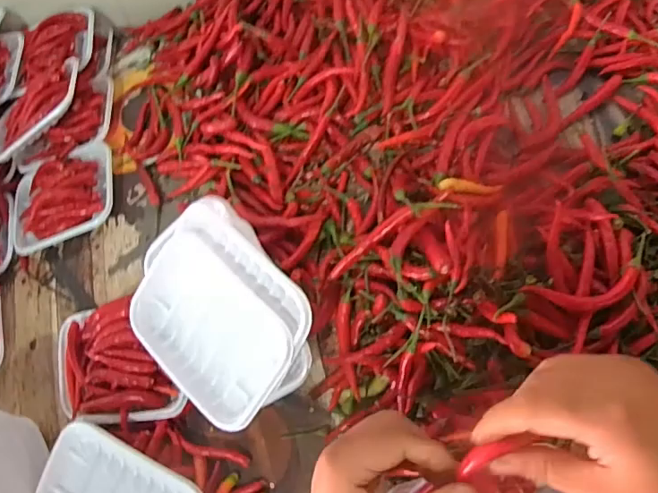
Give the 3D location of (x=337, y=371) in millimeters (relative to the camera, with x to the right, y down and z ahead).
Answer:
(3, 93, 408)

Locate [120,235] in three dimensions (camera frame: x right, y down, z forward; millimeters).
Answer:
(-203, -5, 503)

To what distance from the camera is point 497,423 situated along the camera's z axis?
0.245 m

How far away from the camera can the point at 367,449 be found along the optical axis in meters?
0.291

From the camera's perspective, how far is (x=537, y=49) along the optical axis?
0.471 metres

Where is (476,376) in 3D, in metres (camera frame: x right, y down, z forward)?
(0.098, 0.091, 0.365)

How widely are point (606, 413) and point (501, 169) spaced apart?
27.4 centimetres

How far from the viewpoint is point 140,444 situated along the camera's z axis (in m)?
0.402

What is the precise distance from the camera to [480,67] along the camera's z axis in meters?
0.470

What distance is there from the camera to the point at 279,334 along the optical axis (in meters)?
0.379

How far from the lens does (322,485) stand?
28.9cm

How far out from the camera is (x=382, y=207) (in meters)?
0.436

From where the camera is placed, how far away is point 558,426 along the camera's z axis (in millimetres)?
223

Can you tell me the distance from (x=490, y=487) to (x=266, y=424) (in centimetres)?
17.5
